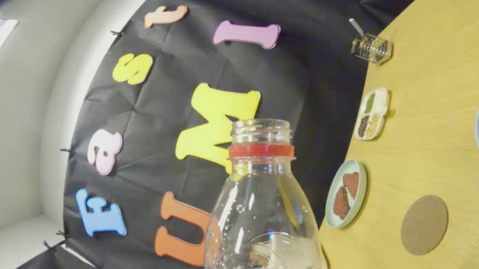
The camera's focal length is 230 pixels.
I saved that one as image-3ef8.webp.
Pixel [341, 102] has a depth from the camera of seven hundred eighty-seven millimetres.
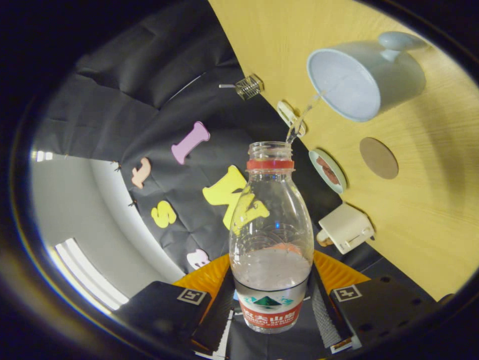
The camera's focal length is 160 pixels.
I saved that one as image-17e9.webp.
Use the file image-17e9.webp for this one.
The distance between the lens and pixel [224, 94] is eight hundred seventy-nine millimetres.
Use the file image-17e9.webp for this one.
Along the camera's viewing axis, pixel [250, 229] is ninety-two millimetres out.
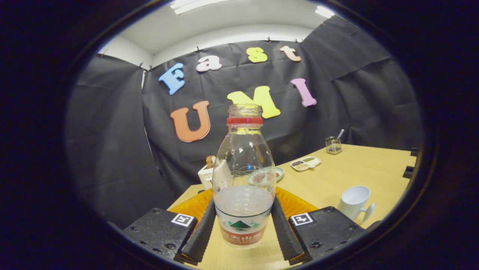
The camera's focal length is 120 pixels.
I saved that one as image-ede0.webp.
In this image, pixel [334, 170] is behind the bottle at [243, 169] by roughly three hundred forty-five millimetres.
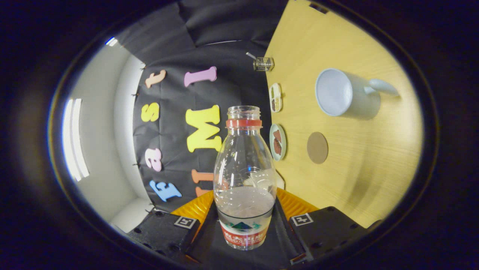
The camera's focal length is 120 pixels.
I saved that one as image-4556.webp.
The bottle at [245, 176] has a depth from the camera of ninety-one millimetres.
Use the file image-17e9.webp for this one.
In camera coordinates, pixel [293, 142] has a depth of seven hundred sixty-one millimetres.
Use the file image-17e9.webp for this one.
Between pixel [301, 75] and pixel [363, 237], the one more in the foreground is pixel [301, 75].
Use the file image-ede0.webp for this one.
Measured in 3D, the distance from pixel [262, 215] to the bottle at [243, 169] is fifty-eight millimetres.
